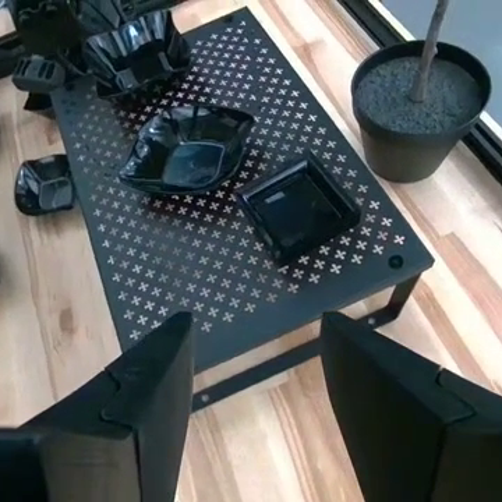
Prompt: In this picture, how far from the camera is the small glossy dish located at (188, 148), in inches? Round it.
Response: 14 in

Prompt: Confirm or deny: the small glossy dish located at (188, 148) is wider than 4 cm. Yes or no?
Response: Yes

